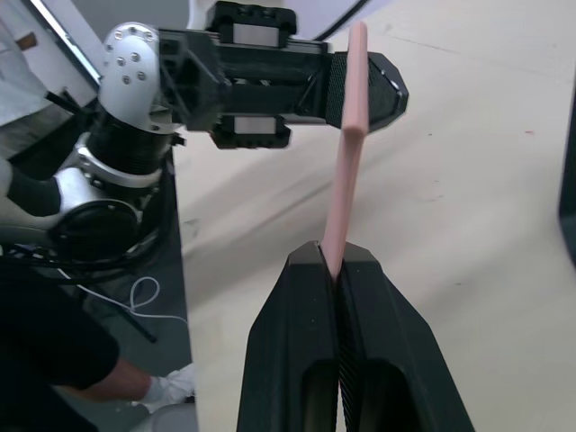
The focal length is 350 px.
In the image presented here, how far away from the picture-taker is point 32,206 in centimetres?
25.4

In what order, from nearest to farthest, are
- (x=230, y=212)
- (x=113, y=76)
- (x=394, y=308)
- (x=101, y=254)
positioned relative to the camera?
(x=394, y=308) → (x=113, y=76) → (x=101, y=254) → (x=230, y=212)

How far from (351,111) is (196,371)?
0.833 ft

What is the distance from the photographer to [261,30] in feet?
0.59

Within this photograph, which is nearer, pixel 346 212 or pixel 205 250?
pixel 346 212

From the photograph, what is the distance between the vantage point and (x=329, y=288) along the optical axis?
0.228 ft

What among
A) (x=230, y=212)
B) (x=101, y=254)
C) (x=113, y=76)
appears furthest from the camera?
(x=230, y=212)

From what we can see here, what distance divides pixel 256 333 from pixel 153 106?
8.14 inches

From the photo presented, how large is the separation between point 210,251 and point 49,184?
0.15 metres

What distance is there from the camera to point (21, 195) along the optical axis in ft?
0.81

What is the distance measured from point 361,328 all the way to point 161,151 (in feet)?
0.81

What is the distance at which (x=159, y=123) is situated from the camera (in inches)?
9.61

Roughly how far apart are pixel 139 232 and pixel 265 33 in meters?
0.21

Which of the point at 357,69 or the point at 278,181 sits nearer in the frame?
the point at 357,69

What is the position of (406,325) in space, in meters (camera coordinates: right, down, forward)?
(0.021, 0.020, 0.065)

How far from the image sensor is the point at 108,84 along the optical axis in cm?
22.7

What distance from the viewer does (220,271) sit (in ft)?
1.07

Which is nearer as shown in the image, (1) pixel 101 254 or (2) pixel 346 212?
(2) pixel 346 212

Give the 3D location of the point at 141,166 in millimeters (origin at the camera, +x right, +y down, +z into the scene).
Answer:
(-112, -38, 271)

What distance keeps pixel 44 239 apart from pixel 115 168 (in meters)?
0.08

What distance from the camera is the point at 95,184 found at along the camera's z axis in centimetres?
26.7

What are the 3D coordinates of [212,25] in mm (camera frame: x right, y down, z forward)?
(-39, -99, 183)

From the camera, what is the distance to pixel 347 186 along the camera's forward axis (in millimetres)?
70
